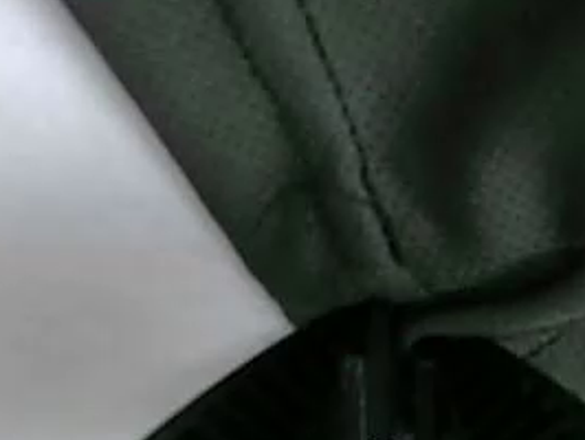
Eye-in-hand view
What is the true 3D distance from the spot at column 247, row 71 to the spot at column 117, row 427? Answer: My estimate is 5.0 cm.
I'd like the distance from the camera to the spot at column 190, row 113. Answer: 10.9 cm from the camera.
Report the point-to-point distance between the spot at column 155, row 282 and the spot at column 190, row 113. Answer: Roughly 2.2 cm.
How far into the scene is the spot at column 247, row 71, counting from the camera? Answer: Around 10.7 cm.
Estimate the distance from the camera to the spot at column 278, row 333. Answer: Around 12.1 cm.
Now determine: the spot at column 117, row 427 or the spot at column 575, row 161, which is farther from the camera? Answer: The spot at column 117, row 427 is more distant.
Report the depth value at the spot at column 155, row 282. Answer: Somewhere near 11.9 cm.
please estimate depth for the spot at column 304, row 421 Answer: Its depth is about 10.5 cm.
